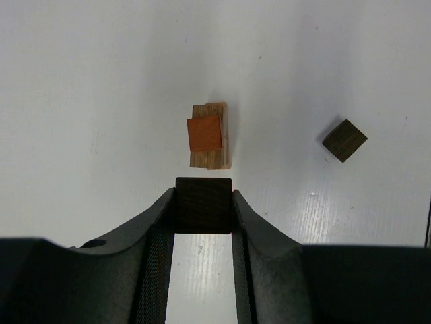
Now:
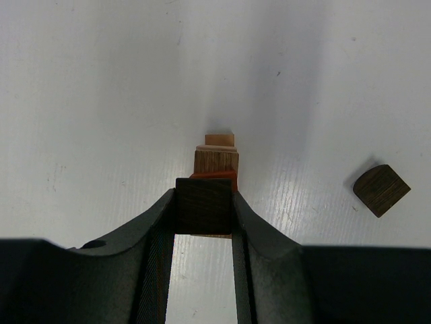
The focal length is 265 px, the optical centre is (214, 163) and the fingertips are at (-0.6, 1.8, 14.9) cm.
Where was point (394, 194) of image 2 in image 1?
[354, 143]
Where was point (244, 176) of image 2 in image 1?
[235, 137]
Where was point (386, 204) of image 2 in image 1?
[348, 151]
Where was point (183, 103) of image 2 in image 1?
[189, 83]
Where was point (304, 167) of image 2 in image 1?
[283, 128]
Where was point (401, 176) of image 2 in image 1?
[359, 128]
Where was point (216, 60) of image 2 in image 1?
[213, 51]
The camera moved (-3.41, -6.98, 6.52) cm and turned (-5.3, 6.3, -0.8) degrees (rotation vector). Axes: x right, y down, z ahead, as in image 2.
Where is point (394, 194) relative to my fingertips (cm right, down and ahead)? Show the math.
In image 1: (354, 143)
Lens distortion: small
With the camera's turn undone = (354, 143) rotated by (5.3, -6.3, 0.8) degrees = (320, 121)
Disparity in x = 320 - 394 = -74 px
Pixels from centre = 320 - 214 = 106 px
Depth = (focal length * move right - pixels from centre * move ahead) / disparity = (265 * (-3.41) - 106 * 6.52) / (-74) = (-903.65 - 691.12) / (-74) = -1594.77 / (-74) = 21.6 cm
Right of the camera ~ 14.9 cm
Down from the camera ~ 2.6 cm
From the fingertips = (right, down, depth) - fingertips = (14.9, 2.6, 21.6) - (-0.6, 1.8, 14.9) = (15.5, 0.8, 6.7) cm
If I closed now, would that point be between the fingertips? no
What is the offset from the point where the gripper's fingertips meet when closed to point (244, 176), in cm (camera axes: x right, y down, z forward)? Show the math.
In image 1: (235, 137)
Lens distortion: small
With the camera's turn undone = (235, 137) rotated by (5.3, -6.3, 0.8) degrees = (206, 112)
Disparity in y = 112 - 176 = -64 px
Pixels from centre = 112 - 163 = -51 px
Depth = (focal length * move down - pixels from centre * move ahead) / disparity = (265 * (-6.98) - (-51) * 6.52) / (-64) = (-1849.7 - (-332.52)) / (-64) = -1517.18 / (-64) = 23.7 cm
Right of the camera = (x - centre x) * depth / focal length = (244 - 214) * 23.7 / 265 = 2.7 cm
Down from the camera = (y - centre y) * depth / focal length = (176 - 163) * 23.7 / 265 = 1.2 cm
From the fingertips = (right, down, depth) - fingertips = (2.7, 1.2, 23.7) - (-0.6, 1.8, 14.9) = (3.3, -0.6, 8.8) cm
If I closed now, would that point be between the fingertips? no
